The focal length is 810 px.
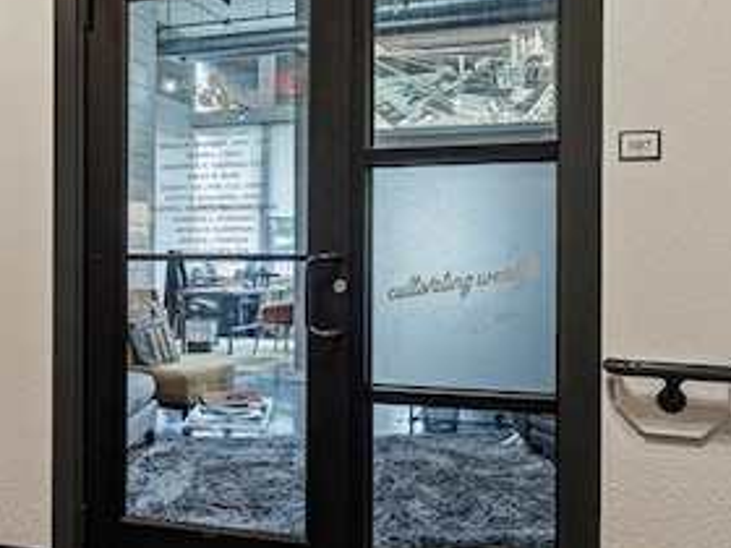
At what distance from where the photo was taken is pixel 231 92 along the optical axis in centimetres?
277

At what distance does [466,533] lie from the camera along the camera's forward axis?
328 centimetres

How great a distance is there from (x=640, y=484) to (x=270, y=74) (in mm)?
1718

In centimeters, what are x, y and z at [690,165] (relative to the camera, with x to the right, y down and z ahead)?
(89, -30, 235)

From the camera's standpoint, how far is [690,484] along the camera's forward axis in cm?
234

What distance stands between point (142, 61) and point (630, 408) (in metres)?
1.99

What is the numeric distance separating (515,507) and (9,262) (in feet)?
6.95

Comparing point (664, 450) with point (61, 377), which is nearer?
point (664, 450)

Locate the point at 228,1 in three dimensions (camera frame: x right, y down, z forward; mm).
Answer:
(-483, -950, 2772)

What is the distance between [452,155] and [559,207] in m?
0.36

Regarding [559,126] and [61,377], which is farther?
[61,377]

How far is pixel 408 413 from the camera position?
2.64 meters

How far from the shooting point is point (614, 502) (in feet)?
7.87

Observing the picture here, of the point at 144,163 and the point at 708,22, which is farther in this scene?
the point at 144,163

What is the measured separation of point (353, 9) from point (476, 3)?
0.39m

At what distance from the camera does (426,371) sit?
8.54ft

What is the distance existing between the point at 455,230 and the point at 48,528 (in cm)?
182

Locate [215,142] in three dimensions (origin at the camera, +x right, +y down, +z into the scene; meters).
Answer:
(-0.53, -0.46, 2.80)

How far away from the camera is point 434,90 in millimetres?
2597

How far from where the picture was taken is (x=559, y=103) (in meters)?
2.44

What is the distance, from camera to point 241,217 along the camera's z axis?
2.78 metres
